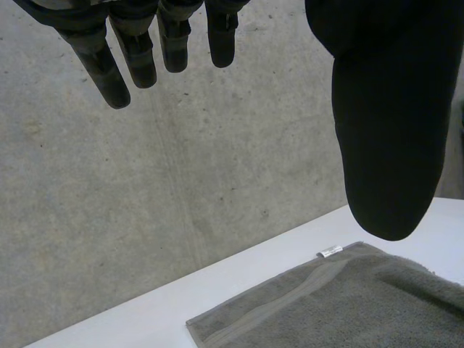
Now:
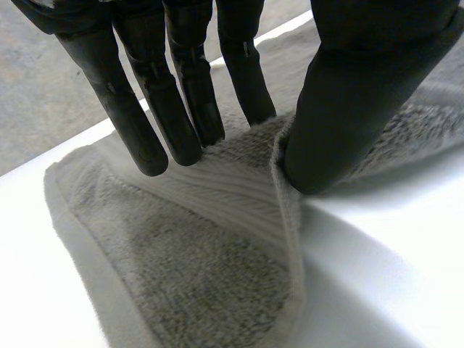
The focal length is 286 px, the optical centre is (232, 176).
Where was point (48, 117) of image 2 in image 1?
[61, 303]
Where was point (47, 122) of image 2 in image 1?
[58, 307]
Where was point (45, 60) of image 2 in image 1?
[77, 253]
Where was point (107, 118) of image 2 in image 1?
[115, 307]
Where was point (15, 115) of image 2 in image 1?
[31, 300]
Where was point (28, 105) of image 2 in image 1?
[47, 291]
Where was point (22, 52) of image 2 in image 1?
[60, 246]
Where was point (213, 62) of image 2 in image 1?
[224, 263]
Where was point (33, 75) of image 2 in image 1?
[62, 265]
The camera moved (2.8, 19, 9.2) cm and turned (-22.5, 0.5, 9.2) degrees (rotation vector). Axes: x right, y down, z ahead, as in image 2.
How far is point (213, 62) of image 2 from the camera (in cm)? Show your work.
Same point in image 1: (224, 263)
Lens distortion: small
Without the rotation = (224, 263) rotated by (22.5, -0.5, -9.2) degrees = (226, 149)
Disparity in y = 149 - 62 = 87 px
Pixels from centre = 149 - 176 = -27 px
Depth = (focal length * move down - pixels from centre * move ahead) / disparity = (286 * 19 - (-27) * 9.2) / 87 = (5434 - (-248.4)) / 87 = 5682.4 / 87 = 65.3 cm
